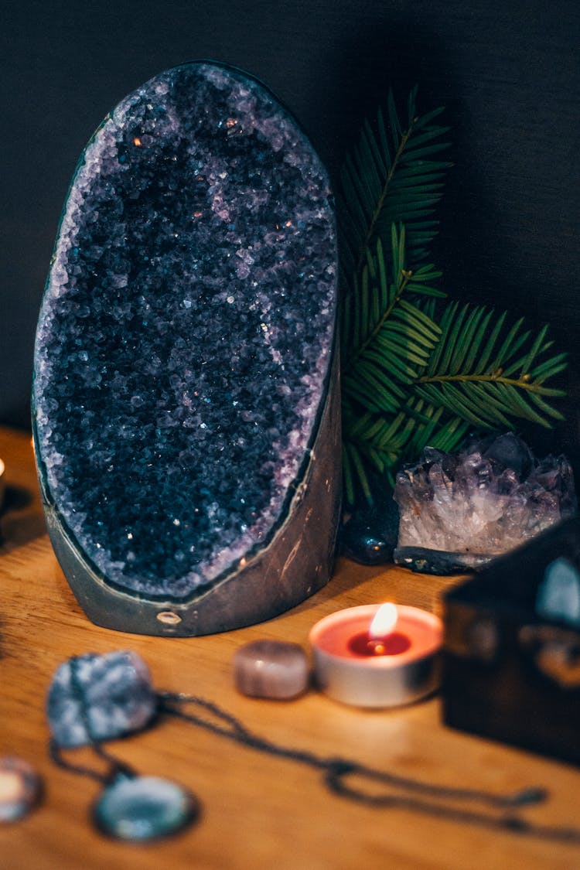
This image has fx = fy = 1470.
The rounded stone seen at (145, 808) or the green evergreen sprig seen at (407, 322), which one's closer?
The rounded stone
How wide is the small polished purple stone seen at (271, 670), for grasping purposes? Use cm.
2.2 cm
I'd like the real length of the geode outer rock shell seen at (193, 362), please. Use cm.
19.0 cm
